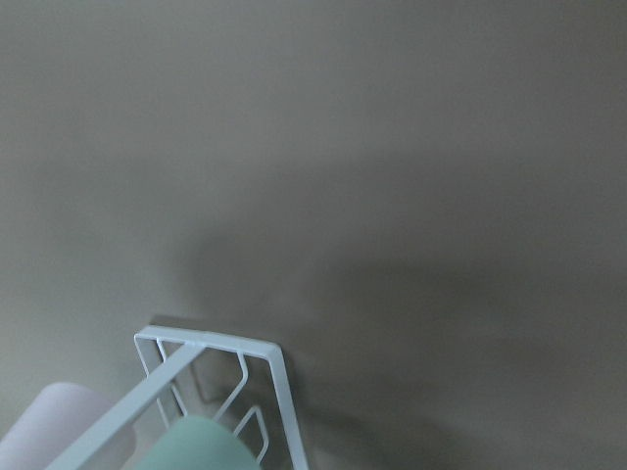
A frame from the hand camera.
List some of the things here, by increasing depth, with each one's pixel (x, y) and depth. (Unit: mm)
1. green cup: [193, 443], 244 mm
2. light purple cup: [61, 412], 284 mm
3. white metal rack: [163, 352], 373 mm

